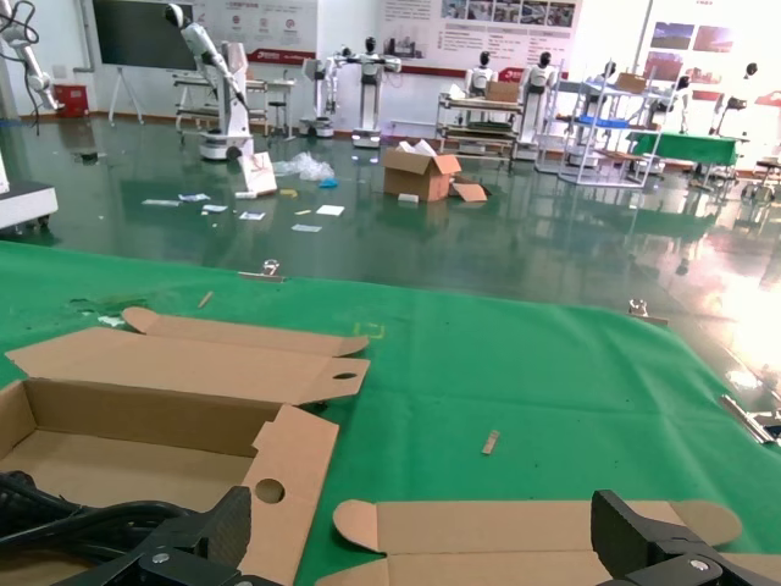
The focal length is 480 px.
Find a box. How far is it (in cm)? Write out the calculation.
Location: (500, 90)
Opposite edges: (486, 92), (519, 92)
Span in pixels = 519 − 486 = 33 px
Actual span ≈ 35.0 cm
Depth = focal length × actual span ÷ span in pixels = 480 × 35.0 ÷ 33 = 509.1 cm
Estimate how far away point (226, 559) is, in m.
0.130
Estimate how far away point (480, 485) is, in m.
0.398
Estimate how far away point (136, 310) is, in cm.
60.6
